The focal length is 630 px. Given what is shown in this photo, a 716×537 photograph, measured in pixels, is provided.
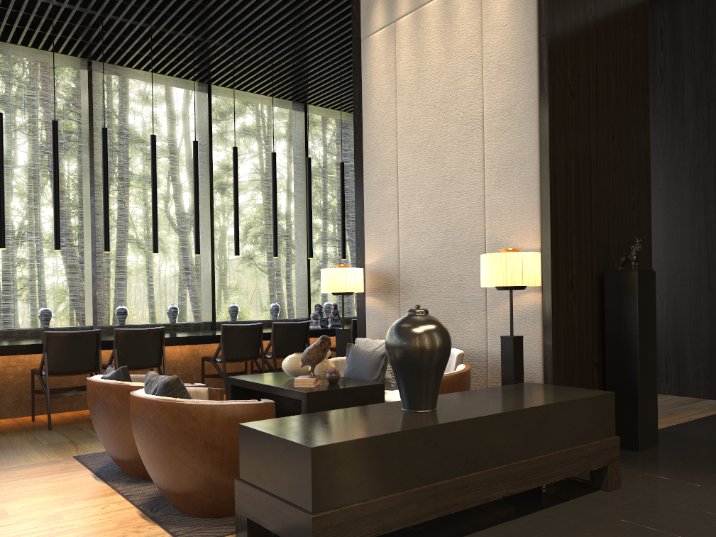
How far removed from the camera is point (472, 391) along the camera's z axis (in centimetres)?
344

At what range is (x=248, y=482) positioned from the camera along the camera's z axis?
2.57 meters

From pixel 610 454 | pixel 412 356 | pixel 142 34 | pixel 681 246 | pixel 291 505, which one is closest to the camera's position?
pixel 291 505

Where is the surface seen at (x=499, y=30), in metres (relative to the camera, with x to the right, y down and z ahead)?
(0.99, -1.66, 4.50)

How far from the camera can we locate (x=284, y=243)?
24.0 m

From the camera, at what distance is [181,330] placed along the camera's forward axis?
8.11 m

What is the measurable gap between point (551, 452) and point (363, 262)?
9.88ft

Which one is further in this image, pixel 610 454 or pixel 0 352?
pixel 0 352

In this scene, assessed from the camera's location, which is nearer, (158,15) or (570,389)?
(570,389)

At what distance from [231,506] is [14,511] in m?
1.15

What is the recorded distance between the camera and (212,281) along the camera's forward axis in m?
8.33

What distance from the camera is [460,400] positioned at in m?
3.16

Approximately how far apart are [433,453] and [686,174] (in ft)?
17.0

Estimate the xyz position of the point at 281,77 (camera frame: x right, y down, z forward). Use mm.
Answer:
(-1006, -2498, 8407)

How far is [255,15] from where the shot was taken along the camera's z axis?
6.56 metres

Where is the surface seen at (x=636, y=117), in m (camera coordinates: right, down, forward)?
(2.09, -1.13, 4.77)

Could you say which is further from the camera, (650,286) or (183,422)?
(650,286)

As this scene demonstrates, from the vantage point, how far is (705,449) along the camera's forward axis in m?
4.12

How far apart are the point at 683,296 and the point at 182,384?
537 centimetres

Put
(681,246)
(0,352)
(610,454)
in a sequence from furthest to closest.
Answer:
(681,246) > (0,352) > (610,454)

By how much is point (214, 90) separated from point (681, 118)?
575cm

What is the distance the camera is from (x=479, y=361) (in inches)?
180

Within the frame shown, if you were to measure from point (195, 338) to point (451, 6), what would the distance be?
399 centimetres
